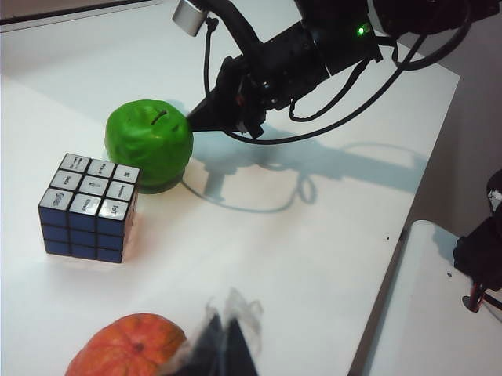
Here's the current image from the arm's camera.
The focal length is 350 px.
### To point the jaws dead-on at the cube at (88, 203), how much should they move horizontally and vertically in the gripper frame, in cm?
It's 11.2cm left and 5.2cm down.

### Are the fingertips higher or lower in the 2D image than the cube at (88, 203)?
The fingertips are lower in the 2D image.

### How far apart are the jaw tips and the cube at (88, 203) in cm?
Something like 19.5cm.

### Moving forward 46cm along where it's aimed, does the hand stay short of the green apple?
nope

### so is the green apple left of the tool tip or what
yep

